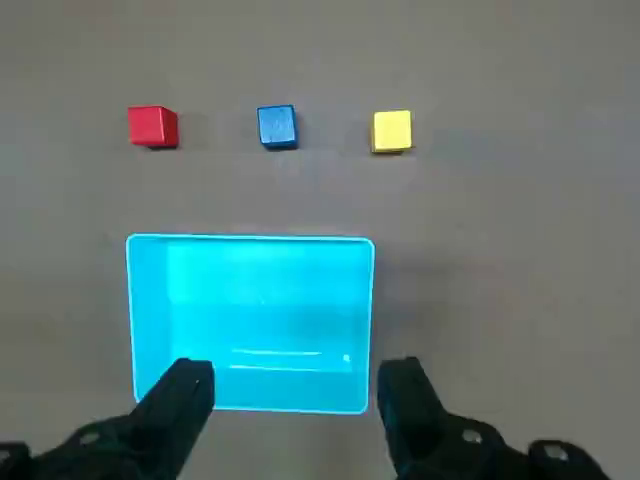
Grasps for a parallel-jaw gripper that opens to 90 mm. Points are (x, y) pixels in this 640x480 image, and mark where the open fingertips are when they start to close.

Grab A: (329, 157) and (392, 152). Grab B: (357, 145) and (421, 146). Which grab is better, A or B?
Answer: B

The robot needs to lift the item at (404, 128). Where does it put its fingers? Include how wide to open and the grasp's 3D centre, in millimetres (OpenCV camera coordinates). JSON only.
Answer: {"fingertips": [[363, 134], [414, 133]], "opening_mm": 71, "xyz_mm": [93, -156, 547]}

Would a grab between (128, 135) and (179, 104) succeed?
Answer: Yes

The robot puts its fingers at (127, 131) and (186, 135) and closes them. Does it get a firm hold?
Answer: Yes

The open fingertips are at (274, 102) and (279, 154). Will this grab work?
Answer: Yes

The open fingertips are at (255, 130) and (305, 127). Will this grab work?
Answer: Yes

